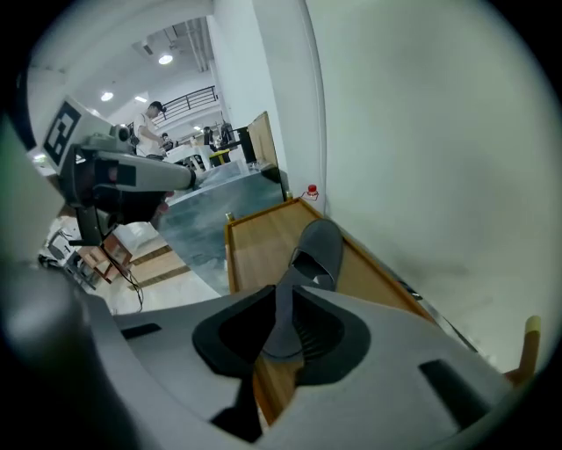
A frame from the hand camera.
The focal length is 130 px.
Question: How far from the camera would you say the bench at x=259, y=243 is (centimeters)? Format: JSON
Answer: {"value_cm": 36.8}

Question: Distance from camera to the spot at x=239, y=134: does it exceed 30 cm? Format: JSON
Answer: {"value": true}

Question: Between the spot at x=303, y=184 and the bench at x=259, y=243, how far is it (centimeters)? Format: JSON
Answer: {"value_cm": 29.8}

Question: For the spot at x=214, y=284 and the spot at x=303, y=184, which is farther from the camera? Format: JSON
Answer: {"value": "spot at x=214, y=284"}

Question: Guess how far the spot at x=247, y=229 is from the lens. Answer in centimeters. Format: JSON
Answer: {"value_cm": 42.2}

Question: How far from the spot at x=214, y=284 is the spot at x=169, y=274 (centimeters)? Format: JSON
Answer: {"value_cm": 95.1}

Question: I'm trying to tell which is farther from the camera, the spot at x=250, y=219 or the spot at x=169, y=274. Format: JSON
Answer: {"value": "spot at x=169, y=274"}

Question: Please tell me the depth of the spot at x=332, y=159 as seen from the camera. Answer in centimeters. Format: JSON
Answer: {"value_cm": 44.4}

